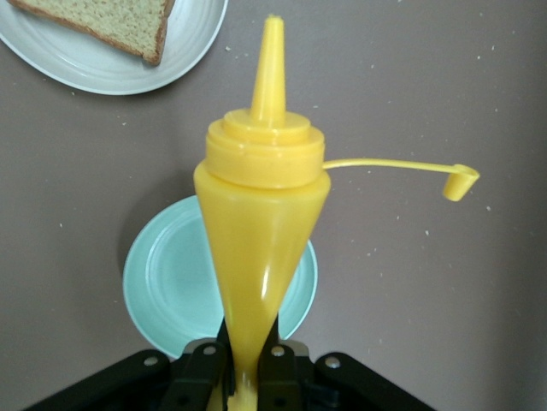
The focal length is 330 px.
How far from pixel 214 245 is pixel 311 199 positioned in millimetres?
37

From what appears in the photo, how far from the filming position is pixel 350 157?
363 millimetres

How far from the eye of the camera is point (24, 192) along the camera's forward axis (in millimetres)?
308

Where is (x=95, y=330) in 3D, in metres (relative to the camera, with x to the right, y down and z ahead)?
(-0.196, 0.133, 0.355)

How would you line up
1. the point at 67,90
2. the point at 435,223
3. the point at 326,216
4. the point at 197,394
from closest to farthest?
the point at 197,394
the point at 67,90
the point at 326,216
the point at 435,223

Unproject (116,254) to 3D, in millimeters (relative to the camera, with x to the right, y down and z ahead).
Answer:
(-164, 49, 339)

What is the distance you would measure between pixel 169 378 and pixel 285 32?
312mm

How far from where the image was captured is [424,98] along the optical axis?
1.188 feet

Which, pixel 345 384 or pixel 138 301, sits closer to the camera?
pixel 345 384

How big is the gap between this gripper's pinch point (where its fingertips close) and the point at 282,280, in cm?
5.6

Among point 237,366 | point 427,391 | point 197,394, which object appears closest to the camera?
point 197,394

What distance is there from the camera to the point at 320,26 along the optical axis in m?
0.323

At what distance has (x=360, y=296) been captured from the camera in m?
0.411

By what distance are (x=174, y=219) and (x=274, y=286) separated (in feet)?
0.760

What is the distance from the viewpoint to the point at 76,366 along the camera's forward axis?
1.188 feet

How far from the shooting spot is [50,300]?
0.338m

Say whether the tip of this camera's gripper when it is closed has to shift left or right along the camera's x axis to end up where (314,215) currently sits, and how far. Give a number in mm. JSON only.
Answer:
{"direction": "right", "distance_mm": 24}

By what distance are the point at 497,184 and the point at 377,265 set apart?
18.2 centimetres

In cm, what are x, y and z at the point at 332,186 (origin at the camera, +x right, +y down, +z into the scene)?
(6.3, -2.3, 36.8)

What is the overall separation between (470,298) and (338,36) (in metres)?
0.376

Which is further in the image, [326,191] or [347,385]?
[326,191]

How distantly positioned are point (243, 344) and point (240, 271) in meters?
0.029

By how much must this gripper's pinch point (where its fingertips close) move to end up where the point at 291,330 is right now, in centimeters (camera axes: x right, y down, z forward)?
(2.9, 7.8, 20.7)

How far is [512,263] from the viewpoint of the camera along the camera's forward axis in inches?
17.56

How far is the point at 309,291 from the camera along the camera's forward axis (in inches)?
14.43

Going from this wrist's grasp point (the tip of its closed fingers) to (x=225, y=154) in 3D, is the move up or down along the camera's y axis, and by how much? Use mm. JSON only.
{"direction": "up", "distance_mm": 76}

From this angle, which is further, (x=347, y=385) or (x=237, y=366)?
(x=237, y=366)
